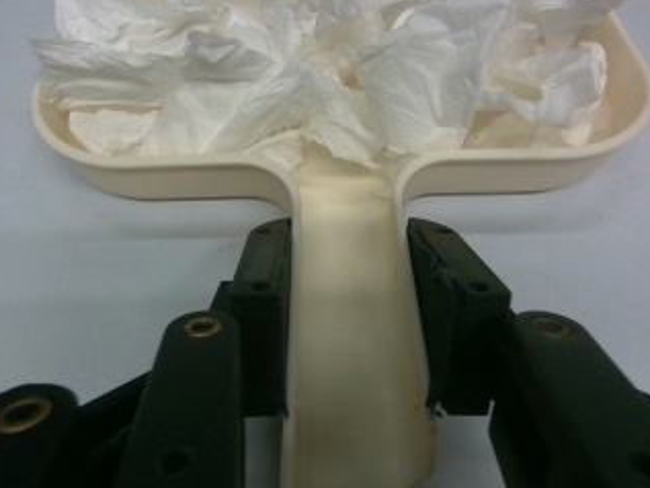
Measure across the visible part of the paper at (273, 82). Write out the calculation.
Real size ≈ 13.7 cm
Opposite edges: (39, 82), (603, 82)
Size in pixels = 603 − 39 = 564 px
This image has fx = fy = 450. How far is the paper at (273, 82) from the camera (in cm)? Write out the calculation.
Depth = focal length × real size / size in pixels = 450 × 13.7 / 564 = 10.9 cm
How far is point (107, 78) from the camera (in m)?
0.109
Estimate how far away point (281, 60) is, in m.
0.113
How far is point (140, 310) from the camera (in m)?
0.113
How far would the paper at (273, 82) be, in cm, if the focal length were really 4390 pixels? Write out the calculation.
Depth = focal length × real size / size in pixels = 4390 × 13.7 / 564 = 106.6 cm
